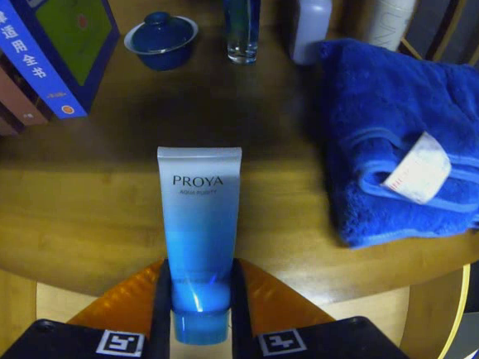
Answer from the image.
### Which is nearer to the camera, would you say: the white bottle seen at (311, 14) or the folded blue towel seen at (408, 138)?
folded blue towel

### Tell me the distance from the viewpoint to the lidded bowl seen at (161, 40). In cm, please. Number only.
23.5

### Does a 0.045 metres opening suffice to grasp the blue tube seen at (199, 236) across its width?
yes

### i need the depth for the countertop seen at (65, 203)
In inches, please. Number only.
8.3

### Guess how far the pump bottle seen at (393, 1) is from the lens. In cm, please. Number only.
16.5

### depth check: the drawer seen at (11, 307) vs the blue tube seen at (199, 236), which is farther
drawer

